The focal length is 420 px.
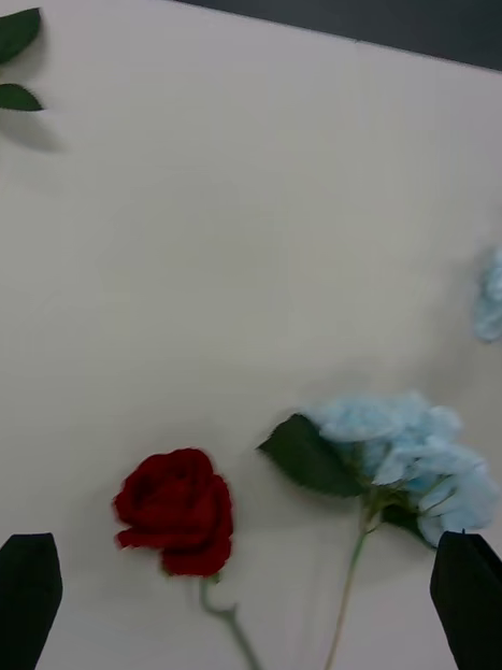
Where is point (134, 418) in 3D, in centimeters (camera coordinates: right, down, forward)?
(-9.3, 6.7, 33.6)

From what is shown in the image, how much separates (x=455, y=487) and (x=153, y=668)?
27.1 centimetres

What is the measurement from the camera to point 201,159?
390mm

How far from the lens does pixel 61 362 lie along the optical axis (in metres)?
0.325

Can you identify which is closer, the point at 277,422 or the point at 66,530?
the point at 66,530

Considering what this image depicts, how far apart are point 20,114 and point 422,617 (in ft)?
1.875

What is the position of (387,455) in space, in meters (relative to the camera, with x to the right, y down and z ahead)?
(0.102, 0.090, 0.314)

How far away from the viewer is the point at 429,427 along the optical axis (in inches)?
14.02

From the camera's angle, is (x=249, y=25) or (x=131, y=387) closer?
(x=131, y=387)

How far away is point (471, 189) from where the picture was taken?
19.47 inches

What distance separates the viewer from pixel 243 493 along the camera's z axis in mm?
355

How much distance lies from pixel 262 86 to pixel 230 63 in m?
0.038

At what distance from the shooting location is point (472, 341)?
0.461m

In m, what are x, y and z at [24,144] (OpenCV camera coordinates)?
(-0.185, -0.156, 0.341)

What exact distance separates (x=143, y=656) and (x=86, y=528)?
0.106m

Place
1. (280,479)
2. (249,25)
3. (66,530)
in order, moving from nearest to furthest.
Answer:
1. (66,530)
2. (280,479)
3. (249,25)

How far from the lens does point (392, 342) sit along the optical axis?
0.426m

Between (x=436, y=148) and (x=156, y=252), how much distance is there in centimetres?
35.2

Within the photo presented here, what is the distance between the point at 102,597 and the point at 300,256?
0.329 metres

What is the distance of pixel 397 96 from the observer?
47.9cm

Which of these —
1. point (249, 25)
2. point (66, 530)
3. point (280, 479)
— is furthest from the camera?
point (249, 25)

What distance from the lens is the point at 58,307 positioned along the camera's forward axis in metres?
0.331

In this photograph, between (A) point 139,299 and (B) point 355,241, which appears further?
(B) point 355,241
